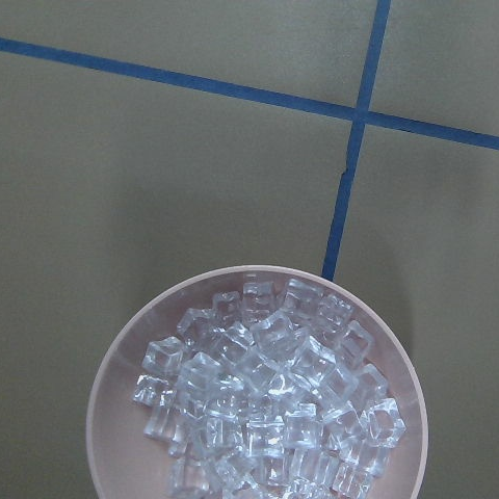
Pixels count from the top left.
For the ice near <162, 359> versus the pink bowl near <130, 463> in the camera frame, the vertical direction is up.
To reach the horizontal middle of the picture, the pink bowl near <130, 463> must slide right.
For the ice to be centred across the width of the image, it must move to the right.
